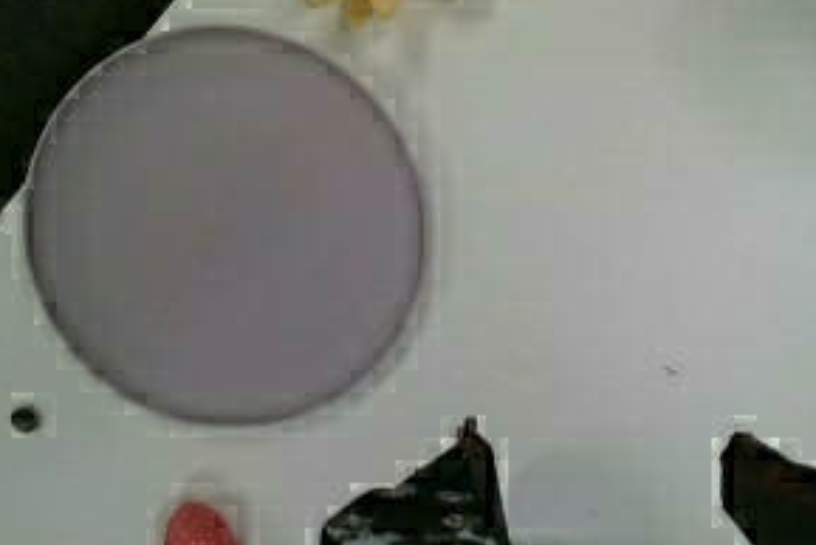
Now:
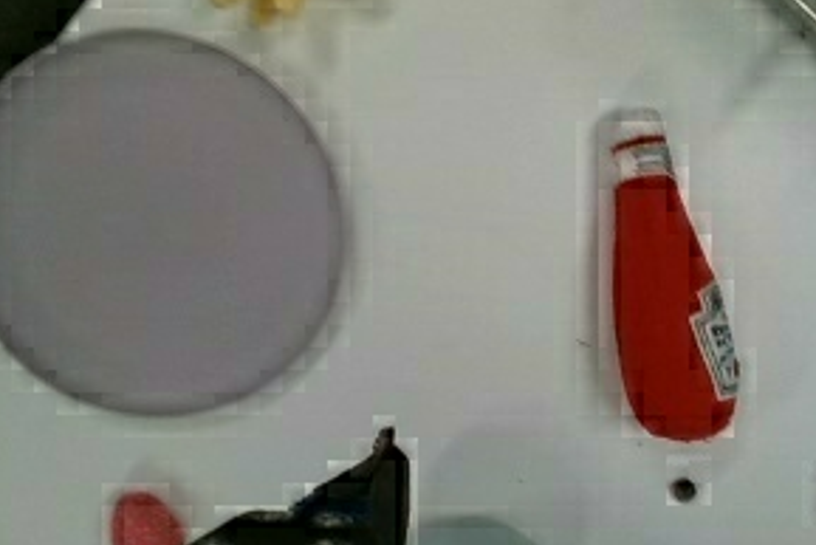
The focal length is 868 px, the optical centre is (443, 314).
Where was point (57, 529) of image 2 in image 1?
out of view
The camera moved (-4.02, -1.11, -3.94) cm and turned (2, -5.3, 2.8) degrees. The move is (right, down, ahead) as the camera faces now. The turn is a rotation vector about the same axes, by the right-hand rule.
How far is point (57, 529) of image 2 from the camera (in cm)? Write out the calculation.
Match in image 1: out of view, so can't triangulate
Depth by eye ≈ 54.8 cm
